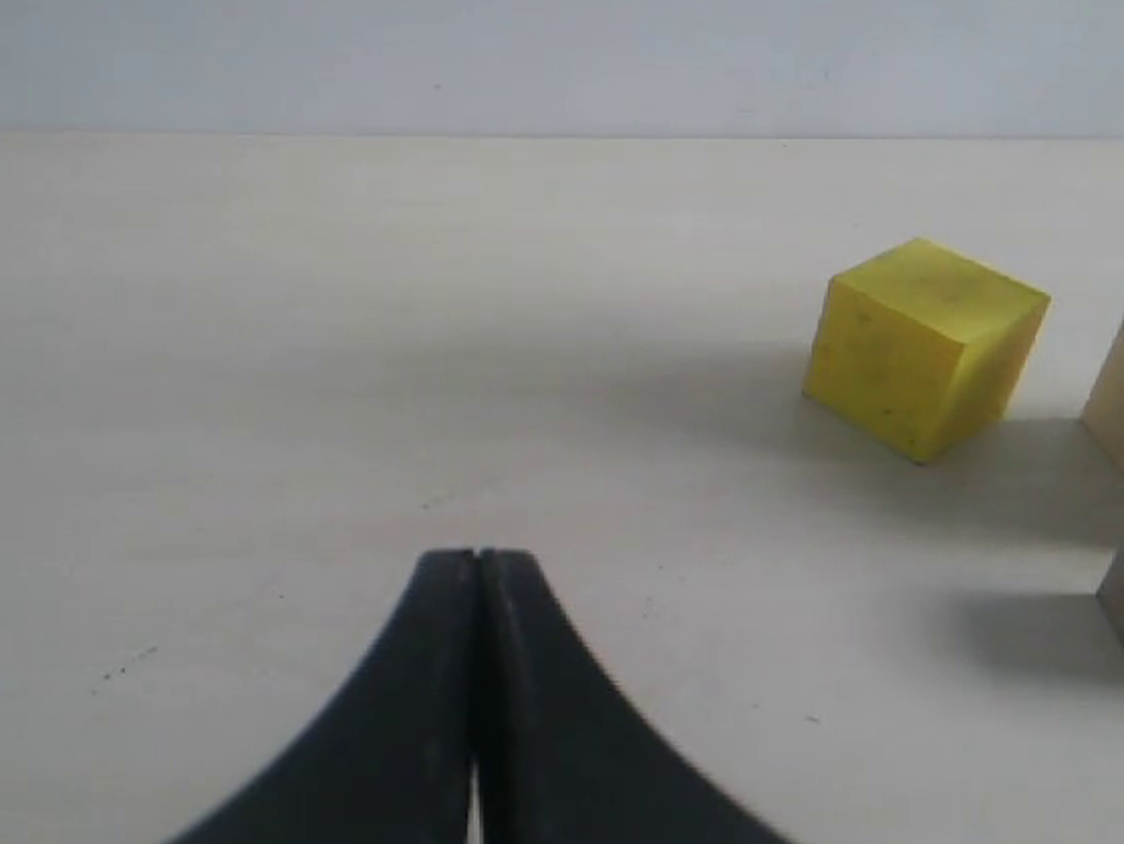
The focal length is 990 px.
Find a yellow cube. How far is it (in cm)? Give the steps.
Pixel: (925, 335)
Edges: (823, 306), (1012, 391)
Apparent span = √((1012 - 823)² + (391 - 306)²) = 207 px
Real span ≈ 8.5 cm
Distance from the camera = focal length × real span / apparent span = 990 × 8.5 / 207 = 40.7 cm
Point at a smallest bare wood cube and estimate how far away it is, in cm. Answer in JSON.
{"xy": [1104, 413], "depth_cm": 40.9}
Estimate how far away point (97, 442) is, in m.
0.408
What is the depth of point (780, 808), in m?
0.281
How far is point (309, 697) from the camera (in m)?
0.309
